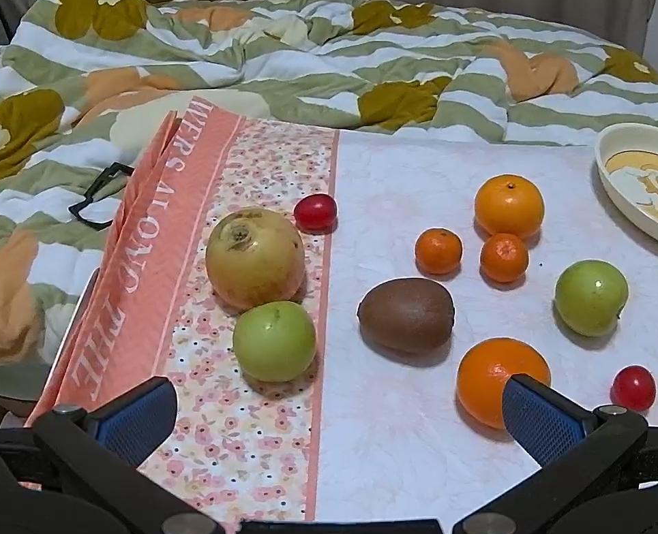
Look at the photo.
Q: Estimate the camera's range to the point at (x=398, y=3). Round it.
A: 1.33 meters
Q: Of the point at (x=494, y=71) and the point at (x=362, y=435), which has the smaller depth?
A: the point at (x=362, y=435)
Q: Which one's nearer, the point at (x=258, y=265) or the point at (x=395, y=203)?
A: the point at (x=258, y=265)
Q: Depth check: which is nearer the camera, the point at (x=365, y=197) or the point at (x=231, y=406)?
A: the point at (x=231, y=406)
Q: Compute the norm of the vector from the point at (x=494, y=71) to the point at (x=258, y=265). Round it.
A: 0.80 meters
